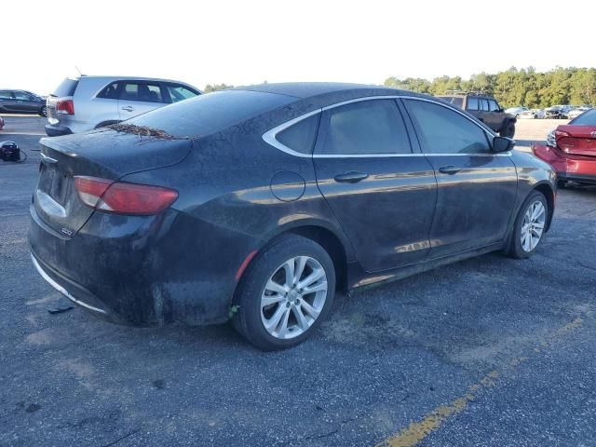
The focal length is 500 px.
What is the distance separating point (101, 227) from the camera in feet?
8.48

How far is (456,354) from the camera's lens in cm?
315

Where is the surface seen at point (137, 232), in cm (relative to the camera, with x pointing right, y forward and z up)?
(-81, 253, -4)

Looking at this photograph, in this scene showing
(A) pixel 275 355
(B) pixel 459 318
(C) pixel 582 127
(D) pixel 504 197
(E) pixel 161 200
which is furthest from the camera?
(C) pixel 582 127

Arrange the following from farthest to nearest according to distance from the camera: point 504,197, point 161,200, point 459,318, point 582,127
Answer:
point 582,127
point 504,197
point 459,318
point 161,200

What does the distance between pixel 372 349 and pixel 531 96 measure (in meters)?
86.3

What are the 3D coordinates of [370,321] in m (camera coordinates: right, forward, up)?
(0.52, 3.56, -0.70)

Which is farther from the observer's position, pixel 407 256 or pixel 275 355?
pixel 407 256

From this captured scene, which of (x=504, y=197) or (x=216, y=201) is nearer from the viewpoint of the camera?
(x=216, y=201)

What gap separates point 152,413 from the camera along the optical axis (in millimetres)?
2469

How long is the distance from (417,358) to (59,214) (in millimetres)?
2296

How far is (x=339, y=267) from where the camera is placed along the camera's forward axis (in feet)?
11.4

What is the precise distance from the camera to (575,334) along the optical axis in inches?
136

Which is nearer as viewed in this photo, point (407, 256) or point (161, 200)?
point (161, 200)

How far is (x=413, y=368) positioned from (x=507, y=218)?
230 cm

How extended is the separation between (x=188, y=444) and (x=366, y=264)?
1.72 meters

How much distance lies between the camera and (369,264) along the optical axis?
351 cm

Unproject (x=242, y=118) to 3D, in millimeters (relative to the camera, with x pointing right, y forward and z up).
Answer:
(-344, 3090, 650)

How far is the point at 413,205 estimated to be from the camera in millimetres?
3680

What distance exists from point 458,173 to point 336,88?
4.12ft

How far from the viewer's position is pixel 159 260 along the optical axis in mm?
2572

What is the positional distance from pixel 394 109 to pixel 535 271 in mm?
2237

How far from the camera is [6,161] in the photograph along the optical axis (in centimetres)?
1023
